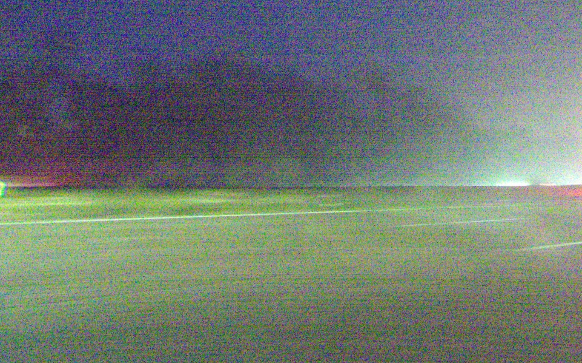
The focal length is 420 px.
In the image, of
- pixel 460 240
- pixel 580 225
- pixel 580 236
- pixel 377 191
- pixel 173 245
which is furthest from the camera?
pixel 377 191

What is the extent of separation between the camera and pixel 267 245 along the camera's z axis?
8.16 meters

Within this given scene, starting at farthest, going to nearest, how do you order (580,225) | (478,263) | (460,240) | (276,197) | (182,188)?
(276,197) > (182,188) > (580,225) > (460,240) > (478,263)

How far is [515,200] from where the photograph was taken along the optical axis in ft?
67.6

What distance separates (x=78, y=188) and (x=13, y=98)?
11.9 metres

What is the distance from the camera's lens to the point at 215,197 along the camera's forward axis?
14290 mm

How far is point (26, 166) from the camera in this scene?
35153 mm

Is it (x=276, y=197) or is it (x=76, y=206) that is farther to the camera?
(x=276, y=197)

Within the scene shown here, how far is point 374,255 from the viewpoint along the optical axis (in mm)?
7345

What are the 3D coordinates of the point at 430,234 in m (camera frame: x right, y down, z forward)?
(3.24, 1.19, 9.51)

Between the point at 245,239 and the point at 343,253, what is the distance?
2327 mm

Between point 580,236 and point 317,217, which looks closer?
point 580,236

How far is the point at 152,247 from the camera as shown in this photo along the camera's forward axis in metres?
7.81

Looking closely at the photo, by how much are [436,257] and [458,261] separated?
0.40 m

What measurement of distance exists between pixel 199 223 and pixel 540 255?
7615 millimetres

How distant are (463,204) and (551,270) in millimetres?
13027

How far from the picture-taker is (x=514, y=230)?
10.0m

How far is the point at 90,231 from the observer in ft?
31.3

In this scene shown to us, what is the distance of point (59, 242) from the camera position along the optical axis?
8395mm

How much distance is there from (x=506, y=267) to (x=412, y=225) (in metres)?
4.51

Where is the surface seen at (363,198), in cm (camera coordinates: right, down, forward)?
(295, 66, 1687)

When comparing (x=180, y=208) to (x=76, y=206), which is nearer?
(x=76, y=206)

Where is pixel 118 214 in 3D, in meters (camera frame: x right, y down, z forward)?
(-4.97, 0.91, 12.65)
